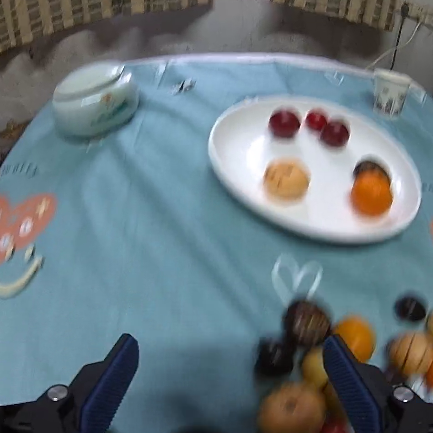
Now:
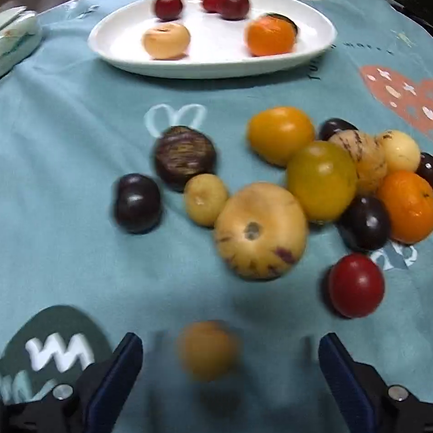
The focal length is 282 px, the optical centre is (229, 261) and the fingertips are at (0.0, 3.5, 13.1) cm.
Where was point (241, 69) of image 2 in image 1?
[350, 238]
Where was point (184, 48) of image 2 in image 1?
[302, 196]
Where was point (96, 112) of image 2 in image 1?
[221, 247]
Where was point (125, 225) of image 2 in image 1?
[262, 376]
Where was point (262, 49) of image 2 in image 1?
[365, 211]
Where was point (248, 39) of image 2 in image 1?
[354, 197]
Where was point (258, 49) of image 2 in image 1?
[361, 210]
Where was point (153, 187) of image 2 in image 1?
[290, 355]
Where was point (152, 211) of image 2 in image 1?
[286, 371]
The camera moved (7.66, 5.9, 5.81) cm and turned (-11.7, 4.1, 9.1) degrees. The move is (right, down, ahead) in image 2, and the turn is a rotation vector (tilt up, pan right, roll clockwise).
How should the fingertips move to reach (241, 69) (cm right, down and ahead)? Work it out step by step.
Match in image 1: (350, 238)
Lens distortion: too large to triangulate
Depth ~ 17.4 cm
Right of the camera ~ 0.9 cm
Down from the camera ~ -14.2 cm
Offset = (right, down, depth) - fingertips = (0.9, -14.2, 17.4) - (0.0, 3.5, 13.1) = (0.9, -17.7, 4.3) cm
Would closing now pinch that exact spot? no
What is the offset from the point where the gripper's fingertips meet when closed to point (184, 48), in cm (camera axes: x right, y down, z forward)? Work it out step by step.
Match in image 1: (302, 196)
Lens distortion: too large to triangulate
Depth ~ 19.7 cm
Right of the camera ~ -4.0 cm
Down from the camera ~ -19.1 cm
Offset = (right, down, depth) - fingertips = (-4.0, -19.1, 19.7) - (0.0, 3.5, 13.1) = (-4.0, -22.6, 6.6) cm
Would closing now pinch that exact spot? no
